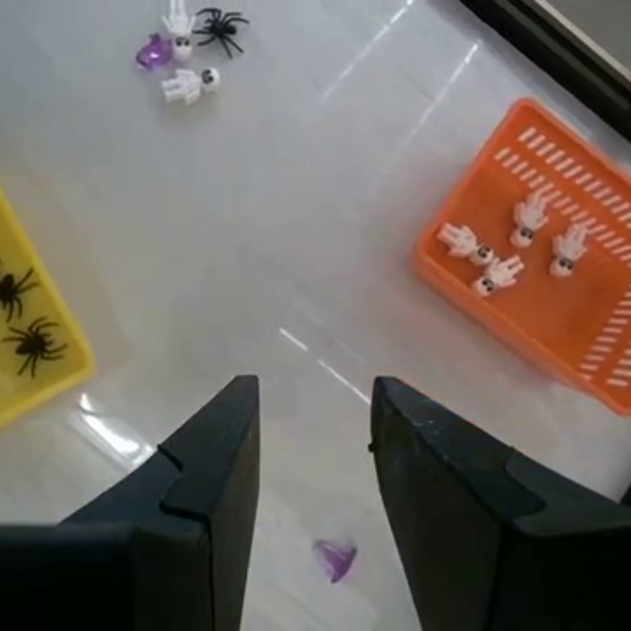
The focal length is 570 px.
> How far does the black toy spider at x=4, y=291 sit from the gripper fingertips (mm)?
264
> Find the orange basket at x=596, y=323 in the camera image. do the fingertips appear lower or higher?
lower
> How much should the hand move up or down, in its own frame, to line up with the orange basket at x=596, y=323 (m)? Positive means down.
0.076
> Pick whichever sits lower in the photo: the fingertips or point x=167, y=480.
point x=167, y=480
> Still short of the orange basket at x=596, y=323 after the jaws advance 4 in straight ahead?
yes
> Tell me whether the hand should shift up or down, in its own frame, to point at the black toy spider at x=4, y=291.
down
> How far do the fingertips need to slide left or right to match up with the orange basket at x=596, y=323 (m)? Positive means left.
-0.193
